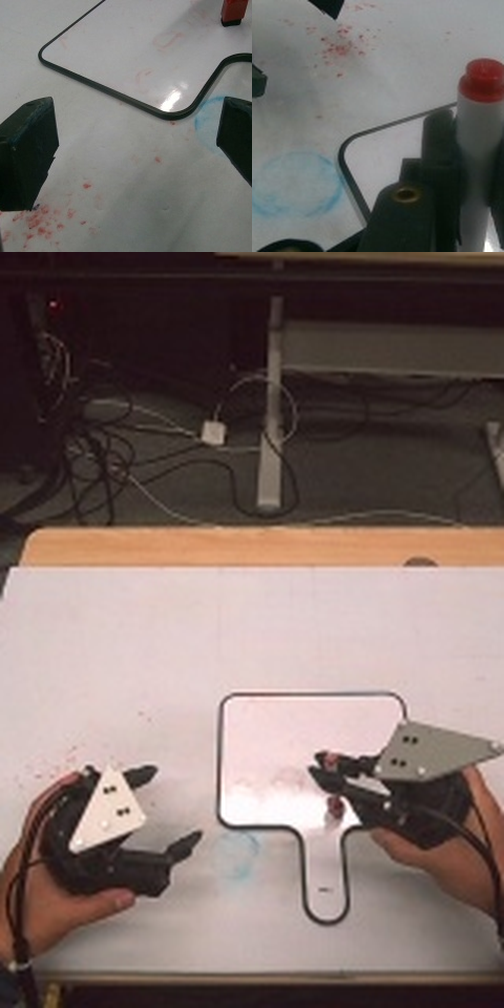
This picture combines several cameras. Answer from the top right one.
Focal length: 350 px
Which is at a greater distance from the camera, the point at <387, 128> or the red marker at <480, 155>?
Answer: point at <387, 128>
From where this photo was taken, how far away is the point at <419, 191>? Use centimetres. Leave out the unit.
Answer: 7.3
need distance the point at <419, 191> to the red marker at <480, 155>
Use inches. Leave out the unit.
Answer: 0.8
